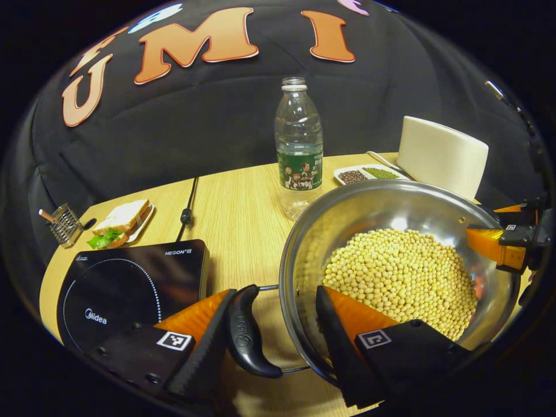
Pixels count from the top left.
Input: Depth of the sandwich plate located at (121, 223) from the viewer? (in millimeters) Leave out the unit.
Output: 252
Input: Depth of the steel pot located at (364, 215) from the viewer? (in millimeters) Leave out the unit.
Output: 216
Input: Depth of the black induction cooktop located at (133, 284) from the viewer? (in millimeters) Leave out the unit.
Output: 138
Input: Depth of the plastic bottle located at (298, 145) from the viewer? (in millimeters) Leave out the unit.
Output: 217
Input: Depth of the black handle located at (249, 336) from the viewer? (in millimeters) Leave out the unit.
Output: 81
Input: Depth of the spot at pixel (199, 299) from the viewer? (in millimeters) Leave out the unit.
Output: 134
